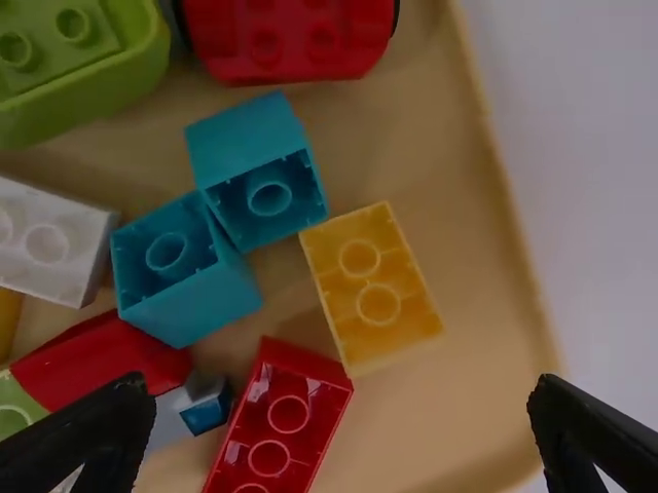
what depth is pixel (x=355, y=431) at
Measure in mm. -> Roughly 154 millimetres from the viewpoint.
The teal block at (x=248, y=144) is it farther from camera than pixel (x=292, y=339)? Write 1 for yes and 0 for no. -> 0
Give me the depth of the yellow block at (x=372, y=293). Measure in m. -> The yellow block at (x=372, y=293) sits about 0.125 metres away.
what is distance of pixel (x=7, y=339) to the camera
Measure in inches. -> 5.1 inches or so.
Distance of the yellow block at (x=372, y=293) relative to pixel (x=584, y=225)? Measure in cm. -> About 9.5 centimetres, straight-line.
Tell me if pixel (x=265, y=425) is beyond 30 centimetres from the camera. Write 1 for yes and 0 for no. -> 0
